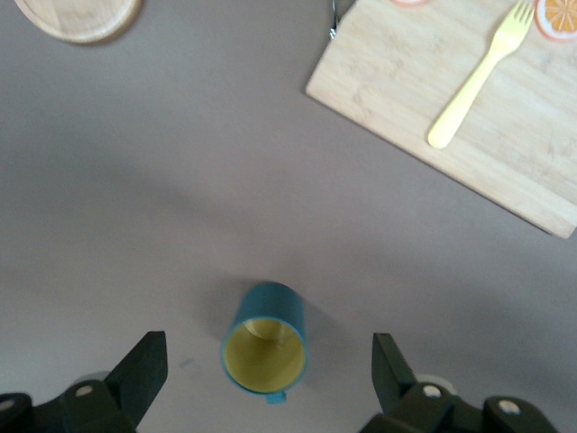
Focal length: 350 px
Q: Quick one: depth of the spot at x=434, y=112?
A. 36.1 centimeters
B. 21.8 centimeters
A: A
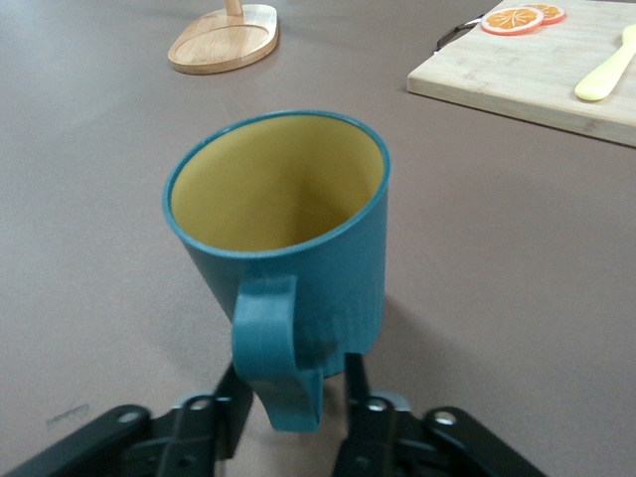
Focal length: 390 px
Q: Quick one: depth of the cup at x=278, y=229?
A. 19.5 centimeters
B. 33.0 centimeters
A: A
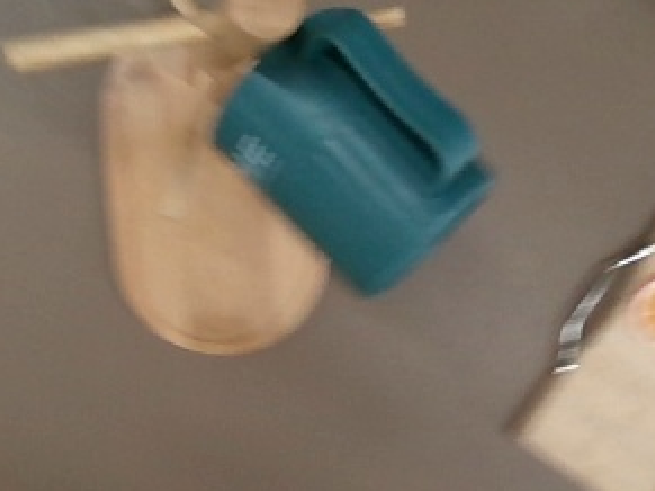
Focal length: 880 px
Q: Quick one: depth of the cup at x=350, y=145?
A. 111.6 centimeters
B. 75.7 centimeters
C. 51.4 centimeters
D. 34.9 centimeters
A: D
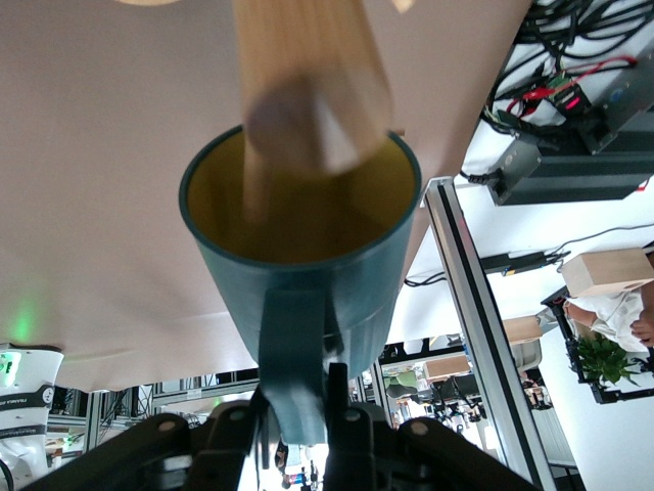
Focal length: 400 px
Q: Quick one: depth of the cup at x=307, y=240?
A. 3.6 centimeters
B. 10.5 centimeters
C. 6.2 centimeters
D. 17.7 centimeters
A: D
